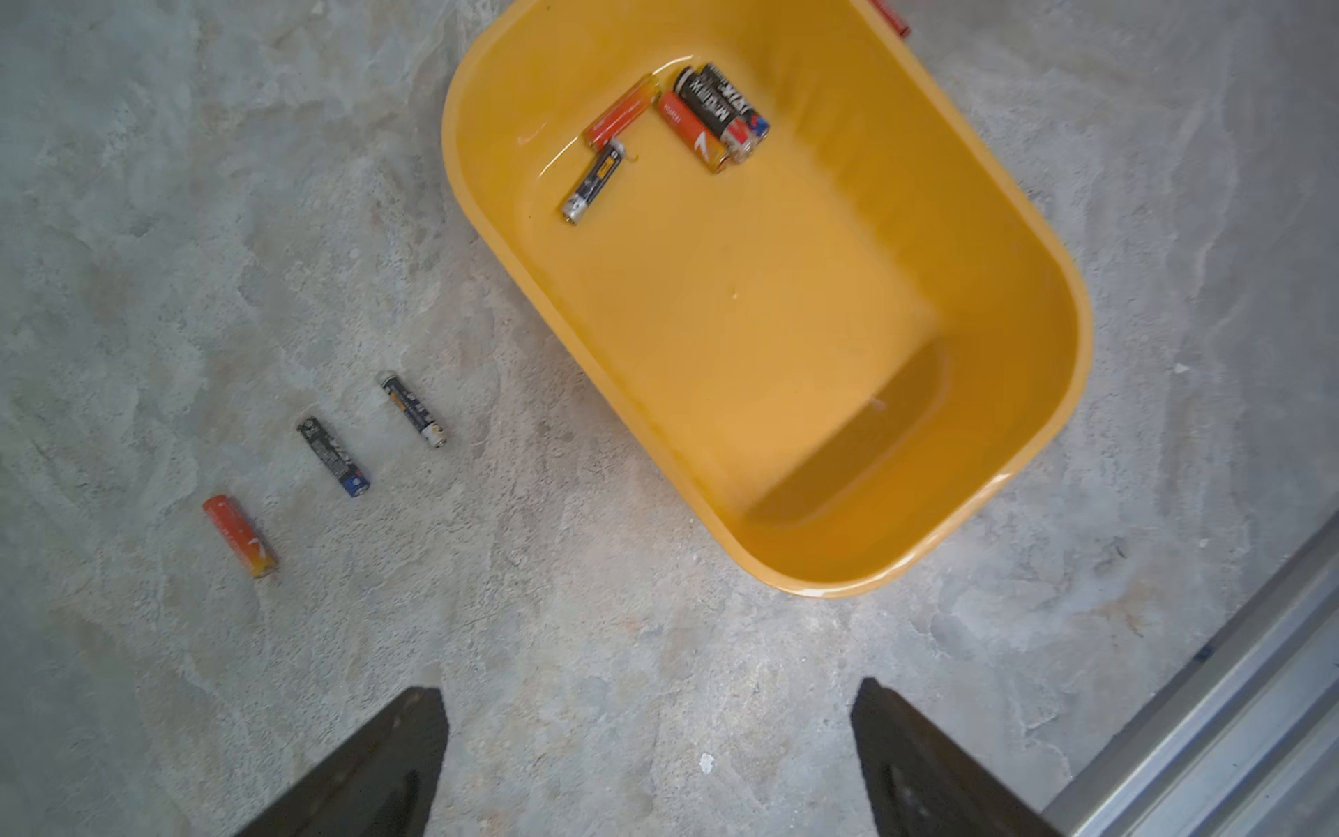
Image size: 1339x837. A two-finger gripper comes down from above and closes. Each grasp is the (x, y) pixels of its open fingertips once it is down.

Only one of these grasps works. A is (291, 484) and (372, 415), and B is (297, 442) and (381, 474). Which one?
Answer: A

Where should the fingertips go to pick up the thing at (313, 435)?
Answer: [[314, 476], [360, 434]]

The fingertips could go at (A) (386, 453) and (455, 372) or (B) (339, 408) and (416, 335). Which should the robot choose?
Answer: A

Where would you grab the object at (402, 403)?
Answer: [[397, 434], [442, 389]]

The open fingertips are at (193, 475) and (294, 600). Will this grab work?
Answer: Yes

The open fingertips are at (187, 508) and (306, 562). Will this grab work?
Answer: No

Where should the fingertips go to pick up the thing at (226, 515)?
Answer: [[209, 478], [285, 591]]

